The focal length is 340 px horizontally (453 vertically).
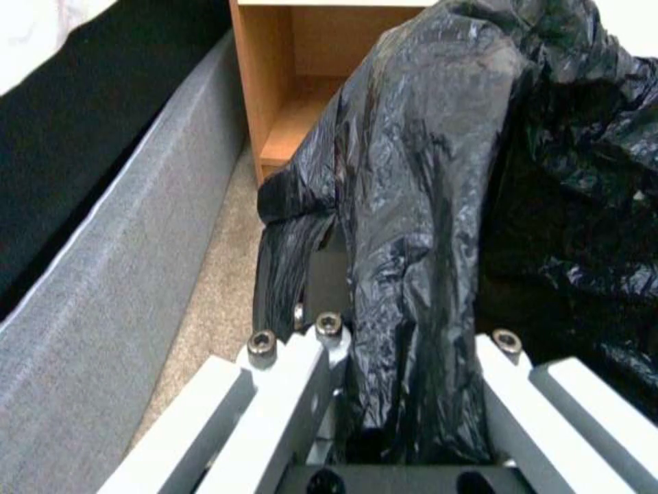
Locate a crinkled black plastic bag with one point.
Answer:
[425, 206]

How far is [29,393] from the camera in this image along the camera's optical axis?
28.3cm

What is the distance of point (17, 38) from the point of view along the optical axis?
24.3 cm

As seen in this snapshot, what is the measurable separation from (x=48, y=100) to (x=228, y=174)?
36.8cm

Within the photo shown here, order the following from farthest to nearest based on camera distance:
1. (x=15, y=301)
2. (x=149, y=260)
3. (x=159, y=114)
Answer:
(x=159, y=114), (x=149, y=260), (x=15, y=301)

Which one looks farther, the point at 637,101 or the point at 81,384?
the point at 81,384

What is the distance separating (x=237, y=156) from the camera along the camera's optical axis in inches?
28.99

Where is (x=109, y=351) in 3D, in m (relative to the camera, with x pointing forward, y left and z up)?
(0.365, 0.239, -0.087)

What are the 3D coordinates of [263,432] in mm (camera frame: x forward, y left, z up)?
(68, 13, -29)

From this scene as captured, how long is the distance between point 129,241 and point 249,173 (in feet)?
1.17

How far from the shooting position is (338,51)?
31.78 inches

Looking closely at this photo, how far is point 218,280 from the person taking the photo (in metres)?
0.56

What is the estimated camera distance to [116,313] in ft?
1.22

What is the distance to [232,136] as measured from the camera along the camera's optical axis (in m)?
0.70

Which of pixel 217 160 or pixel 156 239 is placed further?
pixel 217 160

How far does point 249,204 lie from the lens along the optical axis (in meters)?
0.67

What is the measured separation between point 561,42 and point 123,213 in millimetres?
418

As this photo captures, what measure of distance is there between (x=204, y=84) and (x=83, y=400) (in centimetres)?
40.7
